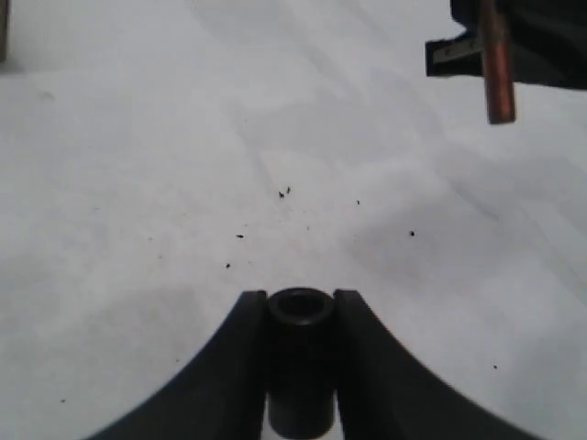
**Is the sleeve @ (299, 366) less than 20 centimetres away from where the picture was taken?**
yep

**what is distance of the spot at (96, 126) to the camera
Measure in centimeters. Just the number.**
24.5

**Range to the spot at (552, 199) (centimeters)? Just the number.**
44.1

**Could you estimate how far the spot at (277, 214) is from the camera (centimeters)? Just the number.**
26.7

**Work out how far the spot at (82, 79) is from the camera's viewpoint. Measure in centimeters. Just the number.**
25.9

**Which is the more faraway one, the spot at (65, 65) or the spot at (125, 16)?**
spot at (125, 16)

